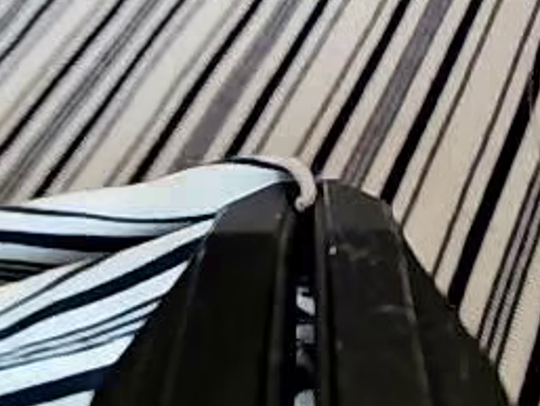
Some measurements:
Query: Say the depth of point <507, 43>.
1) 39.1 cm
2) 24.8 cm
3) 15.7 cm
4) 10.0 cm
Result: 3
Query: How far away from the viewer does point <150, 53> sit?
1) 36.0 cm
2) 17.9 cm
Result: 2
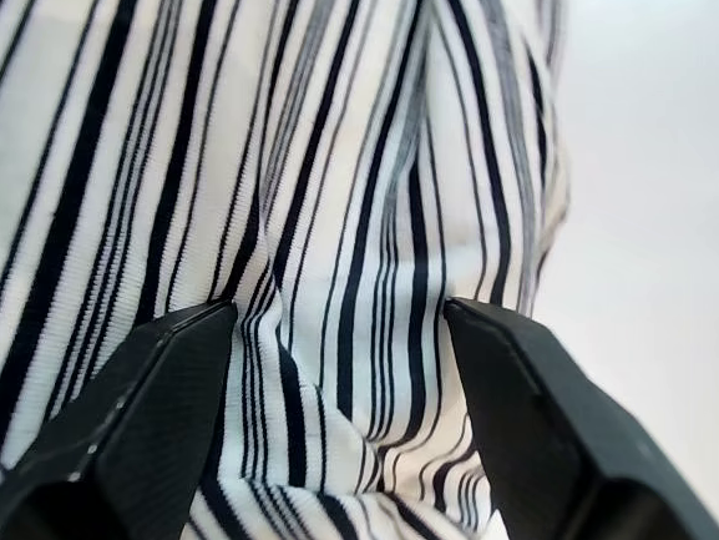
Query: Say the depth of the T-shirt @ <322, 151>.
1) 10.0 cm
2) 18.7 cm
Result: 1
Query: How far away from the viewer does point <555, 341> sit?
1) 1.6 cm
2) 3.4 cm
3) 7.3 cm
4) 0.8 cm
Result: 3
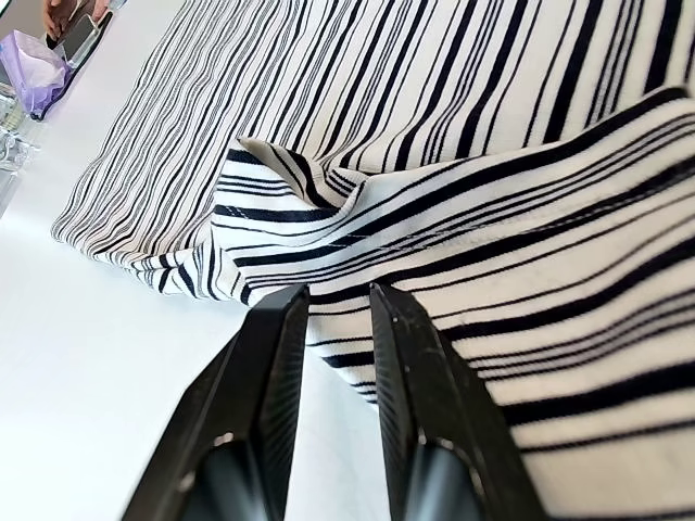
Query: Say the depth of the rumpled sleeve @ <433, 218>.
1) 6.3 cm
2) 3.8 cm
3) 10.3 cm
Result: 3
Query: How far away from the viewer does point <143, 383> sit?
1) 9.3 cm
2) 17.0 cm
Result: 2
